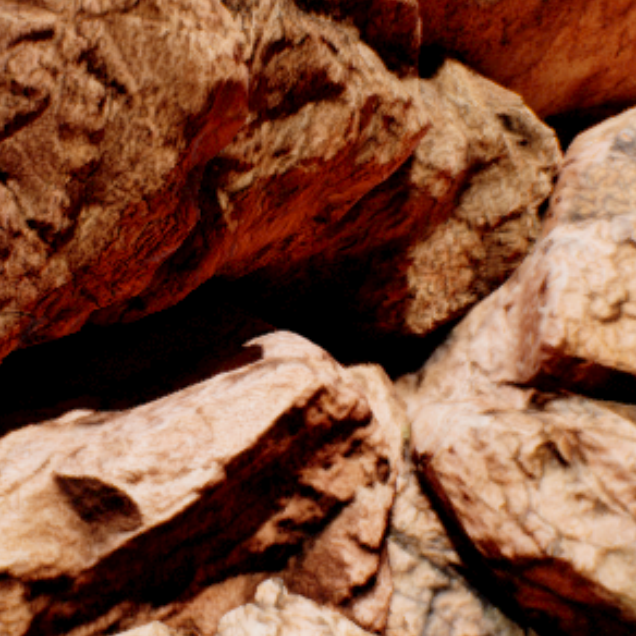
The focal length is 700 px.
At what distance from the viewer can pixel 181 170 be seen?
8.60 meters

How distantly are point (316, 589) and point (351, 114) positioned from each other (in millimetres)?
8206

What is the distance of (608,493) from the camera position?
1212 centimetres

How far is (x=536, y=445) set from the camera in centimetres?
1243

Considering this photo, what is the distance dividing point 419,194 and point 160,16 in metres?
7.68

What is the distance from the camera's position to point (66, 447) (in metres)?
9.92

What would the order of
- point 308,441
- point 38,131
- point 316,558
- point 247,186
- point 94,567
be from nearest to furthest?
point 38,131
point 94,567
point 247,186
point 308,441
point 316,558

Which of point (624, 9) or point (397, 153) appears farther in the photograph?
point (624, 9)

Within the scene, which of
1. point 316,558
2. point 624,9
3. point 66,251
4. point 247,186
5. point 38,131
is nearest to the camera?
point 38,131

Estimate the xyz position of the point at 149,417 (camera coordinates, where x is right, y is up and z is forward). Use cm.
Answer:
(-254, -145, 1011)

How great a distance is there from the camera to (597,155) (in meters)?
15.1

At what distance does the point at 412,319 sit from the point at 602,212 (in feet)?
13.8

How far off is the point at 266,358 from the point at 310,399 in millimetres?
1031

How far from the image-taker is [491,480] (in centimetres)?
1282

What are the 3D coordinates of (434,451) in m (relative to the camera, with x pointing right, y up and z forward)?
(2.07, -2.49, 13.79)

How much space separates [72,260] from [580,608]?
9.82 m

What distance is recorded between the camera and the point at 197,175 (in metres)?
9.52

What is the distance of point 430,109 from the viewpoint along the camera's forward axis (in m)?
14.3

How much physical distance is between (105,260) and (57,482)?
125 inches

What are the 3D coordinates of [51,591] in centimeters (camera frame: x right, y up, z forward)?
(-370, -374, 930)

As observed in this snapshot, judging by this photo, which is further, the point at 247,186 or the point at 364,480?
the point at 364,480

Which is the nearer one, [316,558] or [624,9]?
[316,558]

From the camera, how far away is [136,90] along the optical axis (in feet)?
26.6
